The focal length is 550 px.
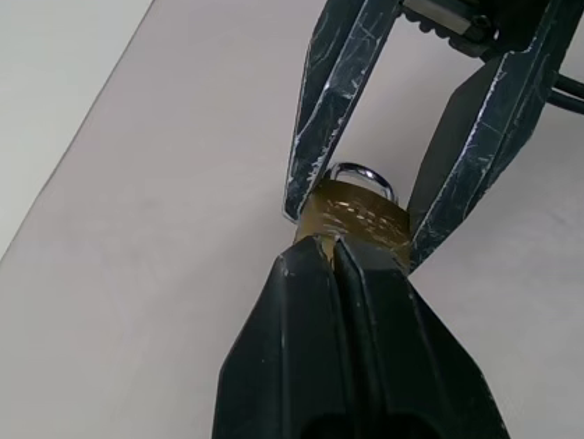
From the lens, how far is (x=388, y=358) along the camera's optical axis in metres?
0.064

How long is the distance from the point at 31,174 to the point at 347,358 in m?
0.315

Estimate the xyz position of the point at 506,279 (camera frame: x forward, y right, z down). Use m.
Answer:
(0.271, 0.105, 0.030)

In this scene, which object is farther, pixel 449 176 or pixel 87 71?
pixel 87 71

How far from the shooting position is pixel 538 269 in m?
0.275

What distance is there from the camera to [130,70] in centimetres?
40.8

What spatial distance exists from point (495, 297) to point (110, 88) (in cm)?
29.1

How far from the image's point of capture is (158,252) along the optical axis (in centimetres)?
29.1

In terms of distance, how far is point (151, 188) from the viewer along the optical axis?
1.062 feet

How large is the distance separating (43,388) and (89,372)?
0.020 m

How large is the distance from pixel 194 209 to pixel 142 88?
0.426 feet

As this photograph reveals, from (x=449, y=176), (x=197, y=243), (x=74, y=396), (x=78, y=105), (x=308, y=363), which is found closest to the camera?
(x=308, y=363)

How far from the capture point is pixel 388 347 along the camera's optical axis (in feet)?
0.214

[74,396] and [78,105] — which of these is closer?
[74,396]

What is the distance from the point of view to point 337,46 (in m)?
0.108

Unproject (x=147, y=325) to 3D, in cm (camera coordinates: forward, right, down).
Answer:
(26.2, -6.9, 5.1)

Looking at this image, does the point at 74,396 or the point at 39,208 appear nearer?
the point at 74,396

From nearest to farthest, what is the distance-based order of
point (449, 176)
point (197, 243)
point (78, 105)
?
point (449, 176)
point (197, 243)
point (78, 105)

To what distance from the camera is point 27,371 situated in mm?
246

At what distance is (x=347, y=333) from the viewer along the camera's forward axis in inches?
2.77

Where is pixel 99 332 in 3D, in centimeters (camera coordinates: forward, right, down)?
(25.9, -9.2, 5.4)

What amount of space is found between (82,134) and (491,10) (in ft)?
0.955
